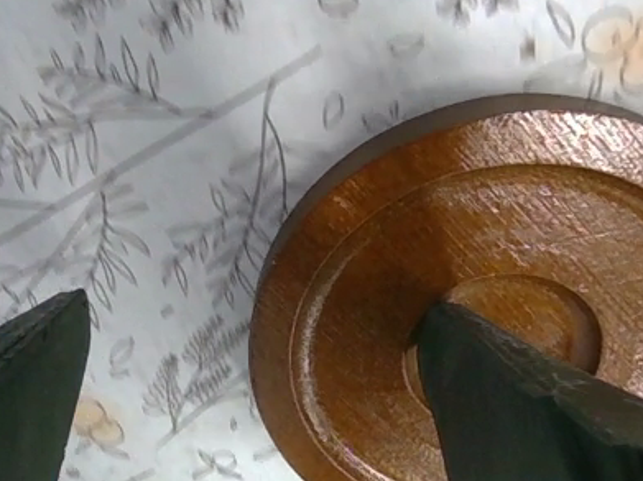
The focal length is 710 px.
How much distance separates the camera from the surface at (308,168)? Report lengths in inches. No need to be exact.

6

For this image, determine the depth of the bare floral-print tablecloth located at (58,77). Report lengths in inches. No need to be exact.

5

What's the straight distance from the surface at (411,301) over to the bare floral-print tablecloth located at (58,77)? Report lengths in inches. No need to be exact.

3

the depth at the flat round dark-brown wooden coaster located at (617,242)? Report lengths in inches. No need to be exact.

5

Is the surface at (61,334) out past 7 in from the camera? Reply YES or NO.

NO

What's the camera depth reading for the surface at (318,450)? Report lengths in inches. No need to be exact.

6

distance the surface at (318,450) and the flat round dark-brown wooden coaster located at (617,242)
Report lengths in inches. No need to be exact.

3

